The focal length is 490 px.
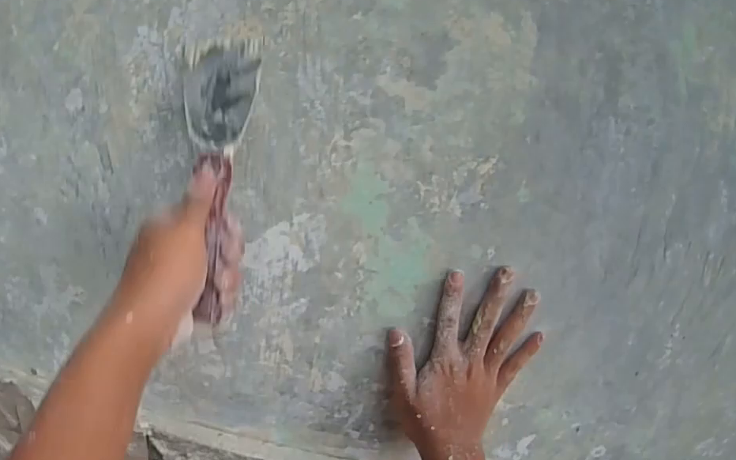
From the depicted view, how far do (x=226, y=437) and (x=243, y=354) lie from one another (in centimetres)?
10.4

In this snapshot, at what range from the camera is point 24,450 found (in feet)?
0.614

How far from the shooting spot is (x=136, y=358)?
24.4 cm

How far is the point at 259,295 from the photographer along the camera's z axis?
0.404 m

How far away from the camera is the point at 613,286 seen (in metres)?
0.376

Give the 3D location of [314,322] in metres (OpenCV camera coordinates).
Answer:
(-0.045, 0.079, 0.409)

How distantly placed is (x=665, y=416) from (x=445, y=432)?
260 mm

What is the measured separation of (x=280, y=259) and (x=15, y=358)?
38.2 cm

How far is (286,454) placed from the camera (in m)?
0.448

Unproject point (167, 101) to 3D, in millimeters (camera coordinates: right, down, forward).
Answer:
(-152, -106, 353)

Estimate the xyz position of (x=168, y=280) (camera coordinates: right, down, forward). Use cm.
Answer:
(-11.3, 2.8, 26.0)

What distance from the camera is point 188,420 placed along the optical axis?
1.500 feet

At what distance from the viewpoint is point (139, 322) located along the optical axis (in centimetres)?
24.4

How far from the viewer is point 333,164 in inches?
14.34

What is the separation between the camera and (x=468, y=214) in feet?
1.210

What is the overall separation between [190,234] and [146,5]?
0.658 ft
